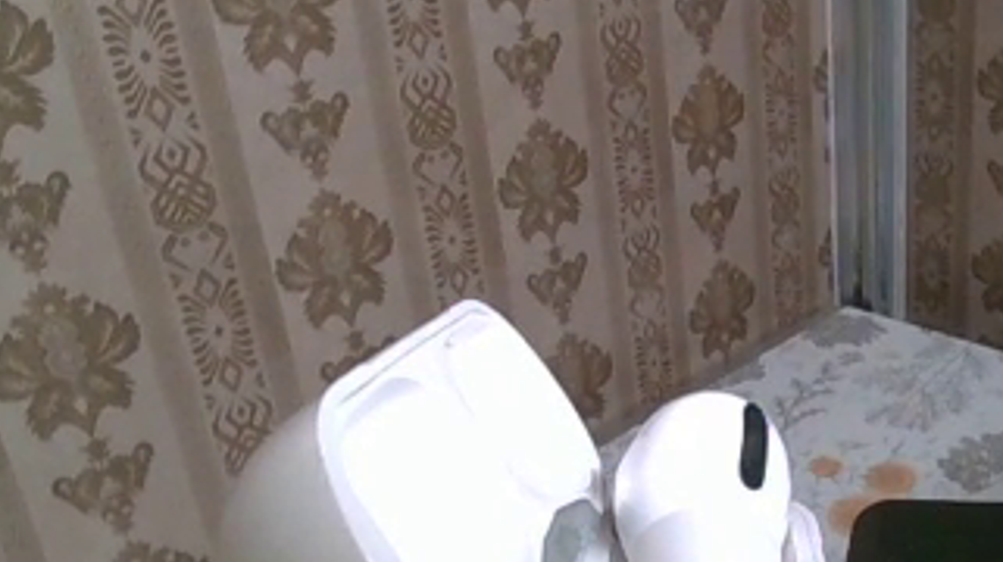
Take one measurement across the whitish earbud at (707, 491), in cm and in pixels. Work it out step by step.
True size ≈ 1.4 cm
Opposite edges: (613, 491), (788, 491)
Apparent size = 788 - 613 = 175 px
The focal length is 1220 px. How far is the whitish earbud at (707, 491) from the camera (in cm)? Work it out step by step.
Depth = focal length × true size / apparent size = 1220 × 1.4 / 175 = 9.8 cm
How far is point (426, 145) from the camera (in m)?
0.651
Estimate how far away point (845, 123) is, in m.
0.892
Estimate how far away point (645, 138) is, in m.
0.764
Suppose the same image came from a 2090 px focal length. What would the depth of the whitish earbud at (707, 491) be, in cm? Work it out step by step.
Depth = focal length × true size / apparent size = 2090 × 1.4 / 175 = 16.7 cm
